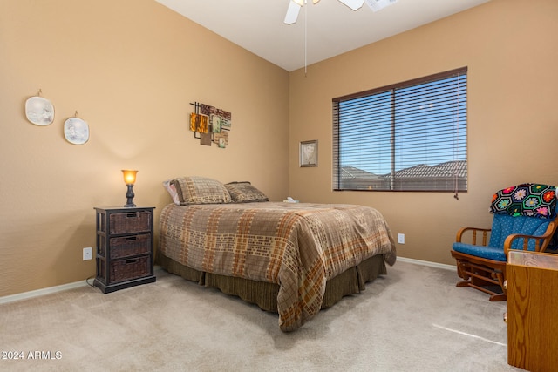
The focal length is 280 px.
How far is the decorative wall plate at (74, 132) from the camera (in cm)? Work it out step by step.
Edge pixels: (76, 117), (76, 145)
Real span ≈ 26.2 cm
Span in pixels = 145 − 117 = 28 px
Distance = focal length × real span / span in pixels = 280 × 26.2 / 28 = 262.0 cm
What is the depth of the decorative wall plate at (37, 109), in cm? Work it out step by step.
Edge pixels: (39, 96), (39, 126)
Real span ≈ 26.2 cm
Span in pixels = 126 − 96 = 30 px
Distance = focal length × real span / span in pixels = 280 × 26.2 / 30 = 244.5 cm
